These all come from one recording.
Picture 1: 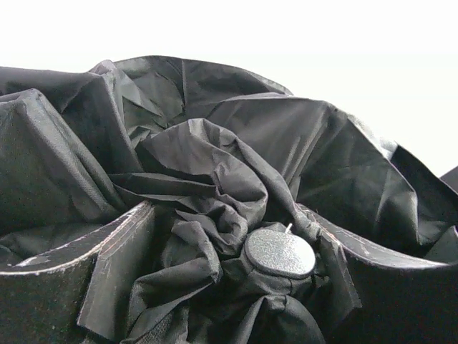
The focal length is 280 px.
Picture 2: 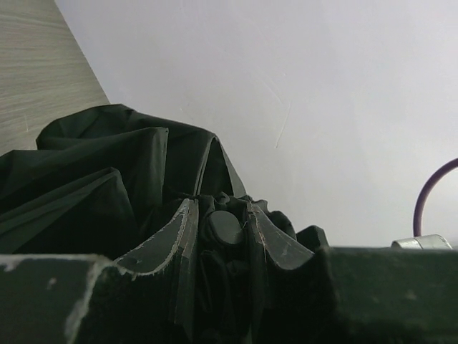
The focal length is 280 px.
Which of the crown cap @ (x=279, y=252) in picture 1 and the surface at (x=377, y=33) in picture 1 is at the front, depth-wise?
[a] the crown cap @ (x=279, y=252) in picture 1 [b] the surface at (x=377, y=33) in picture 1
[a] the crown cap @ (x=279, y=252) in picture 1
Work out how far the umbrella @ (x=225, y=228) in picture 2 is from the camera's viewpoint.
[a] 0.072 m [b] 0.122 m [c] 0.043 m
[b] 0.122 m
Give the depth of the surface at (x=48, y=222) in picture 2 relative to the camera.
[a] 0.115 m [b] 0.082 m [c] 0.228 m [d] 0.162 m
[d] 0.162 m
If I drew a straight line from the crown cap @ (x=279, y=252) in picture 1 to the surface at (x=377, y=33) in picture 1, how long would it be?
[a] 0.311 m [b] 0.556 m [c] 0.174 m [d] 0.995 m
[b] 0.556 m
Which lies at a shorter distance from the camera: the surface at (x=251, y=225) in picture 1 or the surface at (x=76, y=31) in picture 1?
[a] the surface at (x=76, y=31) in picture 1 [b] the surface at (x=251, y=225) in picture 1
[b] the surface at (x=251, y=225) in picture 1
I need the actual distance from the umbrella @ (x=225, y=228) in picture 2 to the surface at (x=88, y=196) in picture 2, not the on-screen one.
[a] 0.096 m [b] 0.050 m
[a] 0.096 m
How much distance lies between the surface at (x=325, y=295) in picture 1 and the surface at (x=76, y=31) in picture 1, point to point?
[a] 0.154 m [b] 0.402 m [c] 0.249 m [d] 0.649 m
[d] 0.649 m
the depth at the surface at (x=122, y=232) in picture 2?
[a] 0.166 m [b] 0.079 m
[a] 0.166 m
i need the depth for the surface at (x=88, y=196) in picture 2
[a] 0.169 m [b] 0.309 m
[a] 0.169 m
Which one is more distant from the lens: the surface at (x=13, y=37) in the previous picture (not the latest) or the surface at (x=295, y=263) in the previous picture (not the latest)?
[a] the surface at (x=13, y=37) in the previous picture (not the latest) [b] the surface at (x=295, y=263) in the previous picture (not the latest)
[a] the surface at (x=13, y=37) in the previous picture (not the latest)
